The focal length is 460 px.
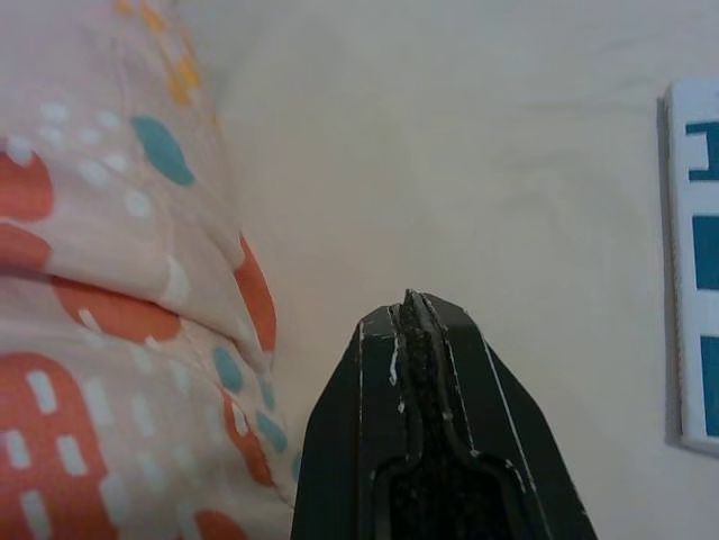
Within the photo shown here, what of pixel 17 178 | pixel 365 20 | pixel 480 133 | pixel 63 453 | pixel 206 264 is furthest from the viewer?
pixel 365 20

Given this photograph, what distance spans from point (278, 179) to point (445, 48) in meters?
0.142

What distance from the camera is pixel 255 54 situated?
12.75 inches

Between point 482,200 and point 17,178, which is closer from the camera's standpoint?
point 17,178

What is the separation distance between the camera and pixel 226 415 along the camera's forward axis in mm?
114

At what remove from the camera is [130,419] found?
9.4 centimetres

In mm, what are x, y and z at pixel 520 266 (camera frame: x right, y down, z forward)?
(71, -3, 204)

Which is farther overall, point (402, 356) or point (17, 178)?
point (17, 178)

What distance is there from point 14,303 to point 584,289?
193mm

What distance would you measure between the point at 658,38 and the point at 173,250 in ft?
0.973

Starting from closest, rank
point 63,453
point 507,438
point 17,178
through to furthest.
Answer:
point 507,438 < point 63,453 < point 17,178

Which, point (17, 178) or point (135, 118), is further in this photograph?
point (135, 118)

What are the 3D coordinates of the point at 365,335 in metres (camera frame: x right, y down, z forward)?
(0.000, 0.011, 0.082)

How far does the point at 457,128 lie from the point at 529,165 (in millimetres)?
47

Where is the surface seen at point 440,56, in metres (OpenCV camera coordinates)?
(0.050, -0.139, 0.288)

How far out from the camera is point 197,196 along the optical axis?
156 mm

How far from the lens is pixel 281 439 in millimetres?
132

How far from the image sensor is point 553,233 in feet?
0.686

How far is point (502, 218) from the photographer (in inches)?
8.61

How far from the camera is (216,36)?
34.6cm

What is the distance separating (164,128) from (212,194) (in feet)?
0.093

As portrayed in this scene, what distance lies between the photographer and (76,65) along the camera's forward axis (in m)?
0.146

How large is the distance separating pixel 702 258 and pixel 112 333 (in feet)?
0.701
